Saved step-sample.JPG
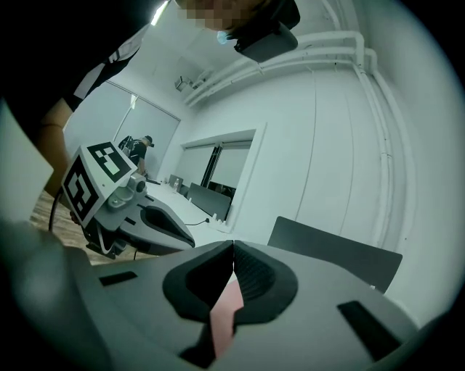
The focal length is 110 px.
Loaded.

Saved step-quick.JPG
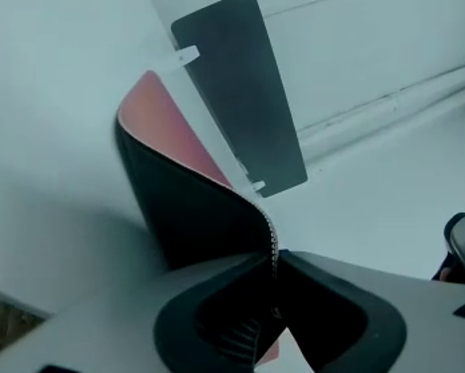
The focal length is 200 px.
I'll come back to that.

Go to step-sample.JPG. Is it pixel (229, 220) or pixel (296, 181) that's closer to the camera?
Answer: pixel (296, 181)
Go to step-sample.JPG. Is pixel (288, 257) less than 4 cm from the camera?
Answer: no
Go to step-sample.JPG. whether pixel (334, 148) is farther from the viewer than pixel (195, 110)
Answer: no
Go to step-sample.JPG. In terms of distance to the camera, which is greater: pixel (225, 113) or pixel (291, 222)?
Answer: pixel (225, 113)
